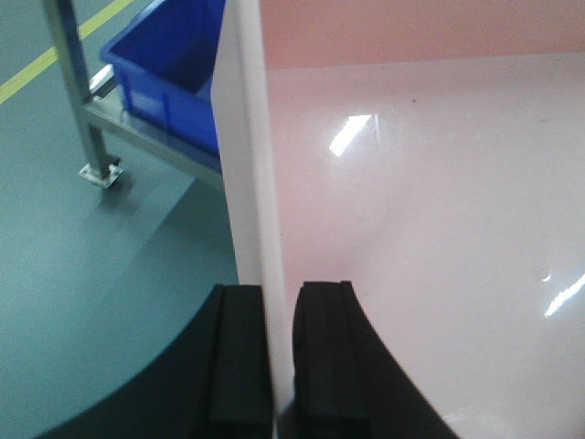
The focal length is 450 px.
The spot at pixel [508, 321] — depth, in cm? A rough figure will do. Its depth is about 22 centimetres.
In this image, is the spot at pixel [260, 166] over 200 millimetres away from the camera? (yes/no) no
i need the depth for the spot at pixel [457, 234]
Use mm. The camera is 218 millimetres from the spot at pixel [457, 234].
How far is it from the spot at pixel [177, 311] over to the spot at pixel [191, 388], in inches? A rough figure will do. About 44 inches, straight-line.
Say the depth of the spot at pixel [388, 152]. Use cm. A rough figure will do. 21 centimetres or so.
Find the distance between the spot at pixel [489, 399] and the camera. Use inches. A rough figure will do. The spot at pixel [489, 399] sits about 8 inches away.
